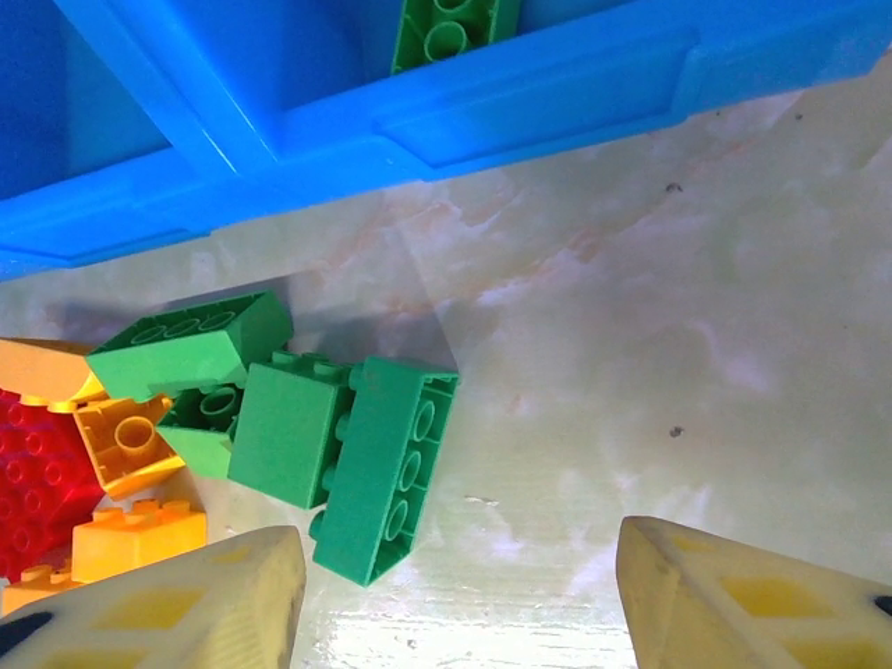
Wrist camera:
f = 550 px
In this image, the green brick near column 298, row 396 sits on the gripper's left.
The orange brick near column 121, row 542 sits fifteen centimetres from the gripper's fingertips.
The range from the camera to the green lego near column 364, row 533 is fifteen centimetres.
